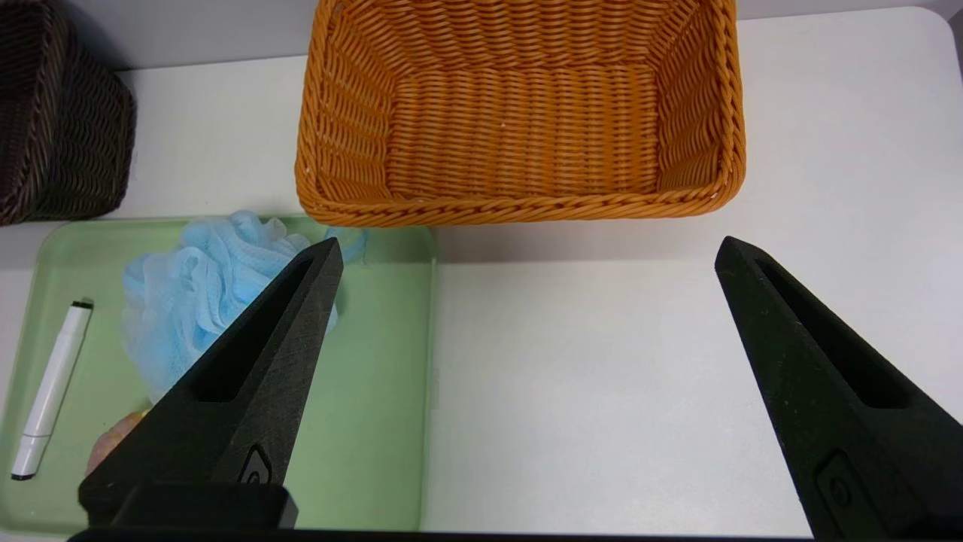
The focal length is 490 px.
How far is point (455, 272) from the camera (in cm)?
40.2
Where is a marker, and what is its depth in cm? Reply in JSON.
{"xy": [49, 383], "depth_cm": 41.6}
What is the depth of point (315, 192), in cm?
33.8
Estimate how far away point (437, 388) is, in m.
0.382
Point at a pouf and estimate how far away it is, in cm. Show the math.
Location: (203, 285)
Edges: (126, 349), (256, 216)
Size in the image = √((256 − 126)² + (349 − 216)²) = 186 px
Physical size ≈ 12.4 cm
Distance from the camera = focal length × physical size / size in the image = 490 × 12.4 / 186 = 32.7 cm
